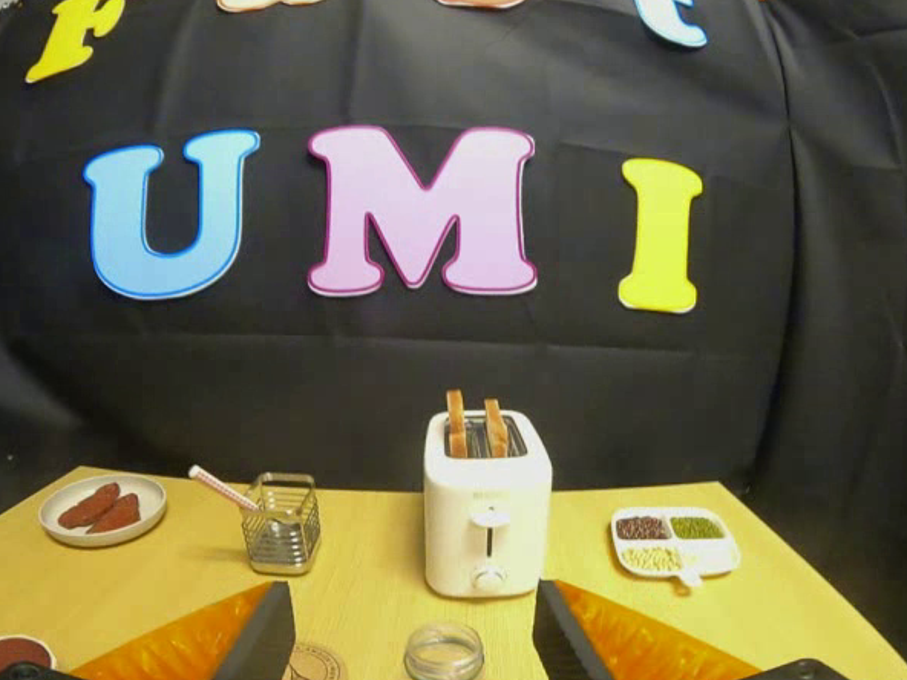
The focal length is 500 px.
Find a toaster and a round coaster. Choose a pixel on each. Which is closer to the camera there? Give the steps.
Toaster: at (483, 489), depth ≈ 42.7 cm
Round coaster: at (313, 676), depth ≈ 33.6 cm
Compare the depths: 33.6 < 42.7
Closer: round coaster
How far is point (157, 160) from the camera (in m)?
0.648
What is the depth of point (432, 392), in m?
0.751
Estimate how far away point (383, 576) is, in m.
0.505
